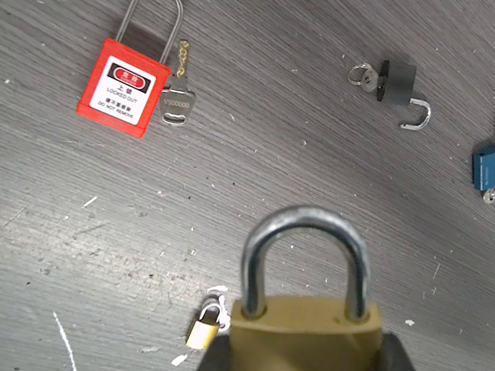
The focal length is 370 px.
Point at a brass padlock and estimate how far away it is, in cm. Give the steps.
Pixel: (304, 343)
Endpoints: (237, 301), (381, 323)
Apparent size = √((381 − 237)² + (323 − 301)²) = 146 px
Actual size ≈ 3.3 cm
Distance from the camera = focal length × actual size ÷ apparent size = 370 × 3.3 ÷ 146 = 8.4 cm
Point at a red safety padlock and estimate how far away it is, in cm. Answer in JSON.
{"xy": [129, 78], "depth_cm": 22.2}
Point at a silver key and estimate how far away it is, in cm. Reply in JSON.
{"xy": [177, 99], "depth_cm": 25.3}
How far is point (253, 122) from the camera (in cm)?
28.0
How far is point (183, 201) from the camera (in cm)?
27.1
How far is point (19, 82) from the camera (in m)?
0.218
